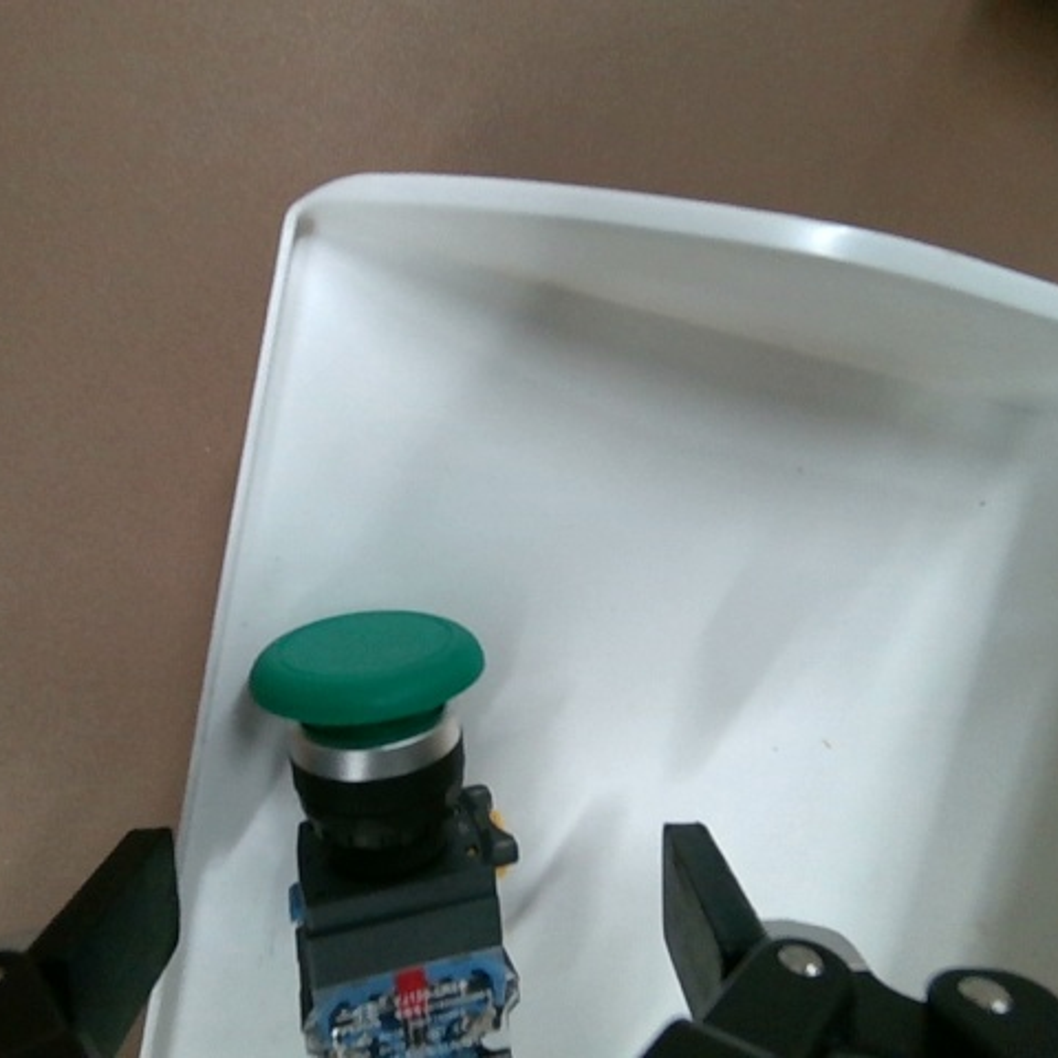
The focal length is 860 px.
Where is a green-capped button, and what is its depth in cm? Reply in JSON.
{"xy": [366, 668], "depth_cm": 14.5}
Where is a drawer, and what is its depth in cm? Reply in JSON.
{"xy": [646, 232], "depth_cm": 11.7}
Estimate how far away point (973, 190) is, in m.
0.27
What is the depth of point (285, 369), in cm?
15.4
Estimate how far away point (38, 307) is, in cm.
21.4
